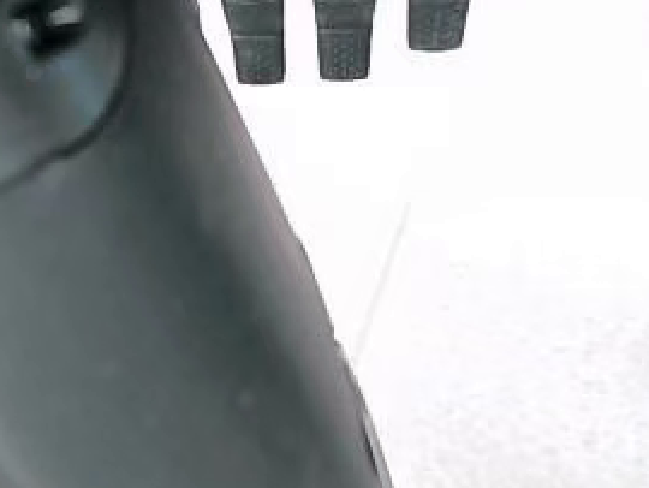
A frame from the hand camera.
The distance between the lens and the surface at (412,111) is 510 mm.
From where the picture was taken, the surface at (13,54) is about 49 mm away.
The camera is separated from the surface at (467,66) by 486 mm.
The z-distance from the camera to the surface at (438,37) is 159 mm.
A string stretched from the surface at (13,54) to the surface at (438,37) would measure 125 mm.
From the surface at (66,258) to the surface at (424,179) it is 471 mm.
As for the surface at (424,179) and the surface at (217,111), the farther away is the surface at (424,179).
